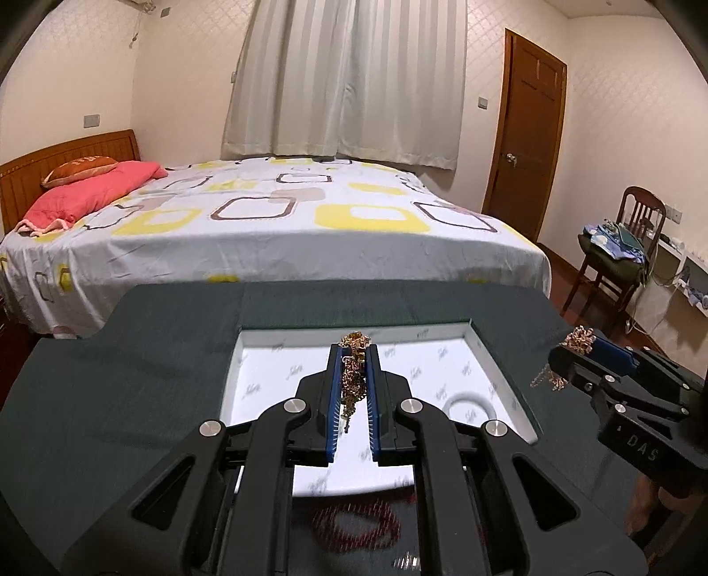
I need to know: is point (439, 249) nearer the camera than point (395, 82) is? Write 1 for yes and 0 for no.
1
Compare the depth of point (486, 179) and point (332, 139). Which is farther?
That's point (486, 179).
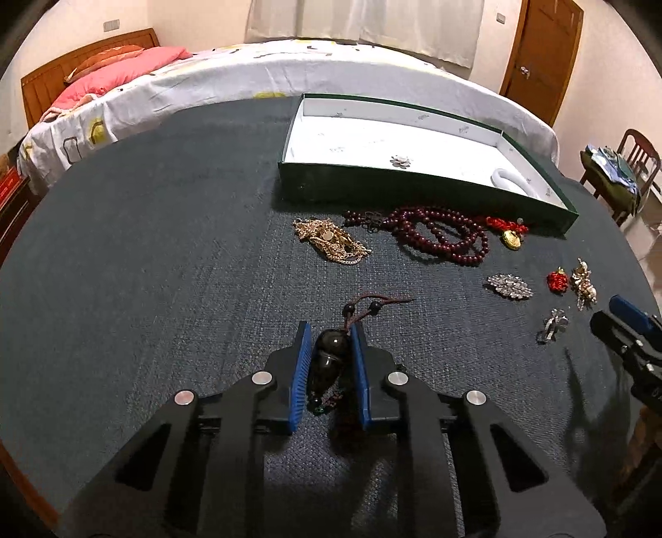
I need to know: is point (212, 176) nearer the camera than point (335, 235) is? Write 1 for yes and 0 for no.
0
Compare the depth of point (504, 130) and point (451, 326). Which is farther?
That's point (504, 130).
